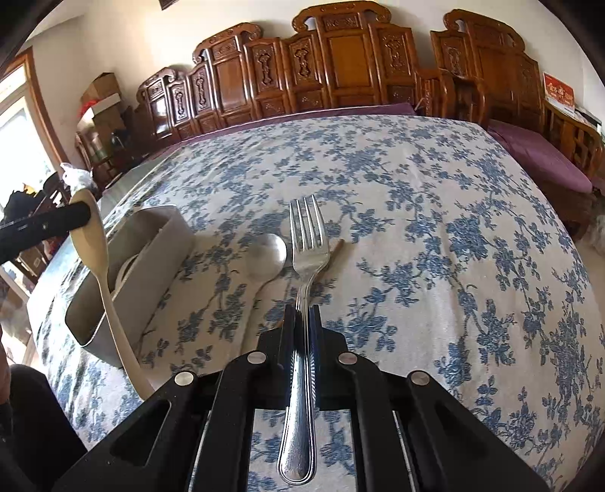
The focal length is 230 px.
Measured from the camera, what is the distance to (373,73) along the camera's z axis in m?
0.86

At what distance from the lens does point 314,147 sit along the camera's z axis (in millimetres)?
411

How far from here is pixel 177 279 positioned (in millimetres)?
248

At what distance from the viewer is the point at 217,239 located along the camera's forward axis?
28.1 cm

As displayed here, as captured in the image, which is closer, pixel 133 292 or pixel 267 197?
pixel 133 292

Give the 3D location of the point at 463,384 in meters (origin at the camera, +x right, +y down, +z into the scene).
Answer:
(0.114, 0.091, 0.115)

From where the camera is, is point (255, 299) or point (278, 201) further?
point (278, 201)

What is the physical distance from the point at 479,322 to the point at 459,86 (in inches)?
31.99

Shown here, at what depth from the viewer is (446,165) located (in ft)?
0.96

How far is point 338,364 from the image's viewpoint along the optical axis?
7.6 cm

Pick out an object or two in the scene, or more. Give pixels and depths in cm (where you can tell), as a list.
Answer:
- tray [151,257]: 21.6 cm
- spoon [95,250]
- metal fork [306,242]

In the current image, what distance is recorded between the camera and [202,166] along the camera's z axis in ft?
1.59

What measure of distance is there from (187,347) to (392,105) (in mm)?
1209

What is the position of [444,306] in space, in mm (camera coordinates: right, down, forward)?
(116, 41, 160)

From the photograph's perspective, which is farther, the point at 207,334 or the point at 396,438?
the point at 207,334

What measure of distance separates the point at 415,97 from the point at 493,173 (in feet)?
3.03

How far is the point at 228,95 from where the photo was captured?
44.84 inches

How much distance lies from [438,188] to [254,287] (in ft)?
0.85
